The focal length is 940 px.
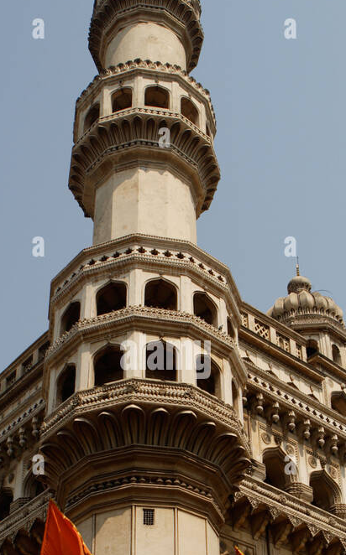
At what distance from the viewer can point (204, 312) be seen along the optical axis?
2435cm

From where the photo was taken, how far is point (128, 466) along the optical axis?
20.2 metres

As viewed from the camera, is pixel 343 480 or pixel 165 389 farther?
pixel 343 480

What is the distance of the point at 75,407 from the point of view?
21061mm

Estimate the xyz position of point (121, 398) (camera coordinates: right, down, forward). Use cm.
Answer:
(-114, 267, 2047)

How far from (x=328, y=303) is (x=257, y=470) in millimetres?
20136

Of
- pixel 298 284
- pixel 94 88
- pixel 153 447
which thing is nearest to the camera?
pixel 153 447

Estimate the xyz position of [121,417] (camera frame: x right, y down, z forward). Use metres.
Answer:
(-1.14, 3.09, 20.41)

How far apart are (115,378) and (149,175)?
22.7 feet

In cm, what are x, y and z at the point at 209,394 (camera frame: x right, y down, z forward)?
(85, 271, 2156)

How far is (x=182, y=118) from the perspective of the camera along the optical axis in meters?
28.4

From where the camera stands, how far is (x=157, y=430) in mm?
20485

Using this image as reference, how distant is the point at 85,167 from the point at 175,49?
6.11 m

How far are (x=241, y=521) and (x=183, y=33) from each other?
18.1 metres

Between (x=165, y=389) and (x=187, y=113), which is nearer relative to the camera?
(x=165, y=389)

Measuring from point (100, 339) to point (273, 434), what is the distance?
22.6 ft

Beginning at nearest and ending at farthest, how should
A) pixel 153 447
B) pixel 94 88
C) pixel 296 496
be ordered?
1. pixel 153 447
2. pixel 296 496
3. pixel 94 88

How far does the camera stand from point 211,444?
21.0 metres

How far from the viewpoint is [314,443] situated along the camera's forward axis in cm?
2794

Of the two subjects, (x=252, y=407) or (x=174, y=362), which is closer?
(x=174, y=362)

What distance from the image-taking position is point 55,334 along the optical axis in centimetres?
2473

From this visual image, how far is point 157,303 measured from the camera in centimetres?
2457

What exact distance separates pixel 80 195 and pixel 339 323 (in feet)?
56.9
